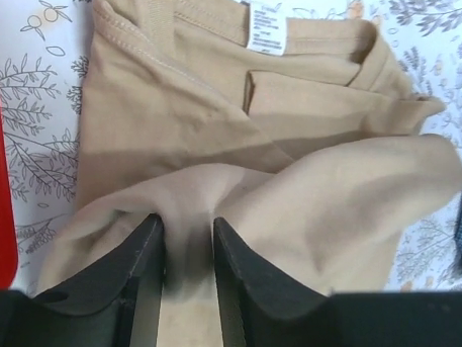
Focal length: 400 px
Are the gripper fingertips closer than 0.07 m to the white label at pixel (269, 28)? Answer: No.
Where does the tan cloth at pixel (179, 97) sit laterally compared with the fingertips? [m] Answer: 0.006 m left.
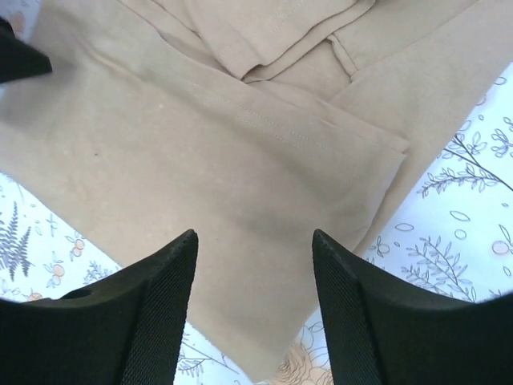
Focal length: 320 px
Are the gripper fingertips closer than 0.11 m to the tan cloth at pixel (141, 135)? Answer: No.
